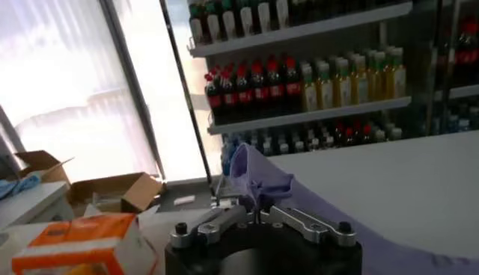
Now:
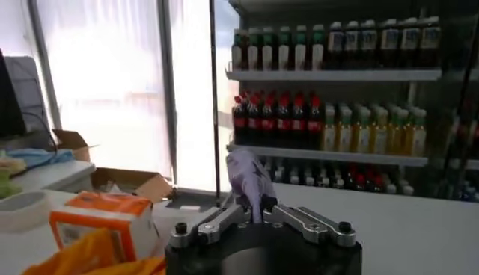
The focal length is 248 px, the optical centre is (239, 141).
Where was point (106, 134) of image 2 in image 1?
[77, 145]
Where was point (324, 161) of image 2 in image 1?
[310, 122]
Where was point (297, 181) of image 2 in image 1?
[287, 149]
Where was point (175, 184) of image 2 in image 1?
[164, 180]
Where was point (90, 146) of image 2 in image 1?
[64, 162]
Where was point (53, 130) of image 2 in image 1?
[16, 154]
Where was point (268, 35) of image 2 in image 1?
[225, 0]
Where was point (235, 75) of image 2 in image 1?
[199, 52]
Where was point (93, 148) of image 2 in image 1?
[66, 163]
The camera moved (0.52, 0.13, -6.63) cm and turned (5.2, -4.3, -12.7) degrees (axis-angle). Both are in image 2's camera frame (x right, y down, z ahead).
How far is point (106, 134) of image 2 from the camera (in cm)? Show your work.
Same point in image 1: (77, 145)
Lens distortion: small
Without the rotation = (77, 145) rotated by (-5.2, 4.3, 12.7) degrees = (103, 135)
Disparity in x = 103 - 106 = -3 px, too small to triangulate
Estimated depth ~ 217.5 cm
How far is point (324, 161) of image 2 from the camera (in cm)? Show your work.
Same point in image 1: (310, 122)
Lens distortion: small
Without the rotation = (310, 122) rotated by (-5.2, 4.3, 12.7) degrees = (331, 163)
Disparity in x = 331 - 324 = 7 px, too small to triangulate
Estimated depth ~ 135.0 cm
